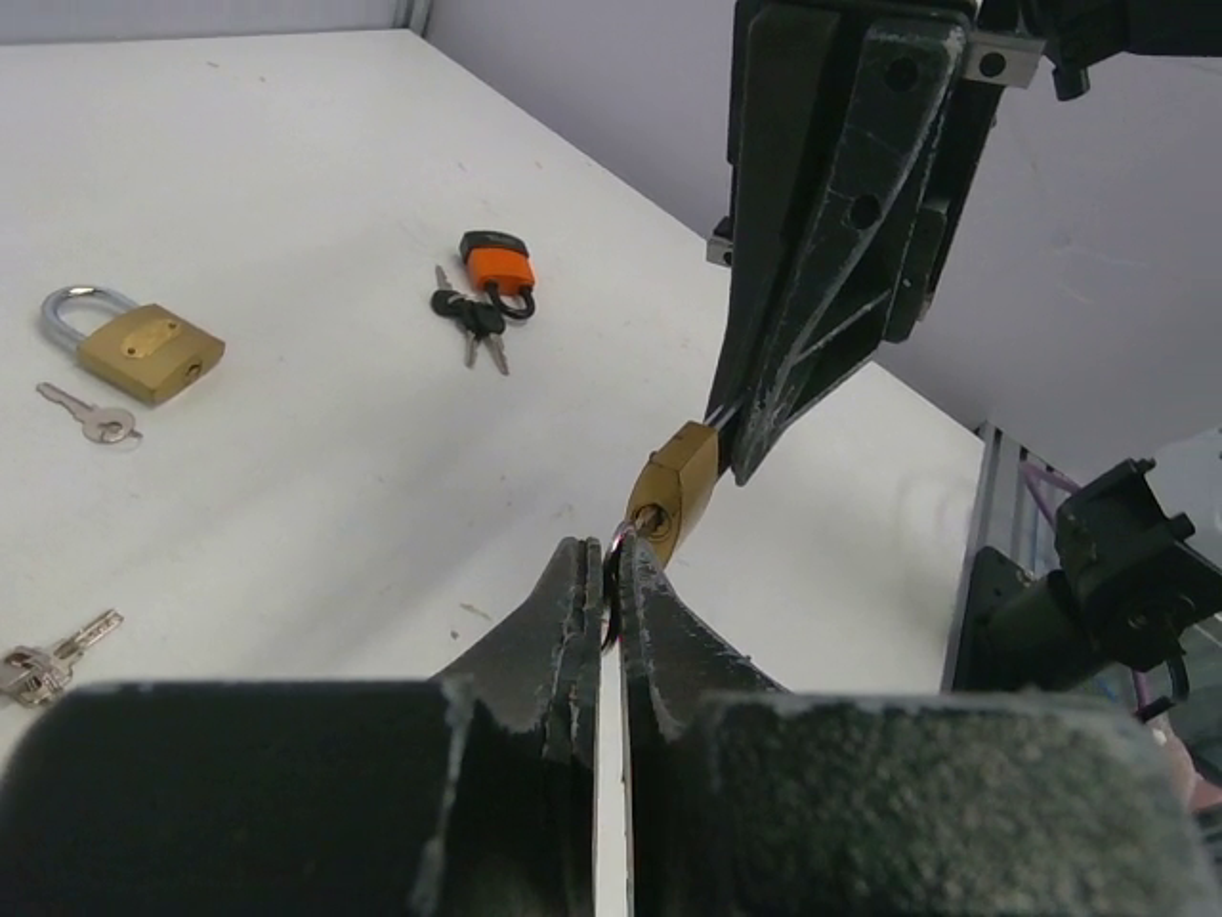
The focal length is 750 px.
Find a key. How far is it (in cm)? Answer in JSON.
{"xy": [104, 425], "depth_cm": 32.5}
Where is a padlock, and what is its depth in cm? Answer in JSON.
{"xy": [146, 352], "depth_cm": 34.1}
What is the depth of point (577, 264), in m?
0.588
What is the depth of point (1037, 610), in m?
0.449
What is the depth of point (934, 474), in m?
0.608
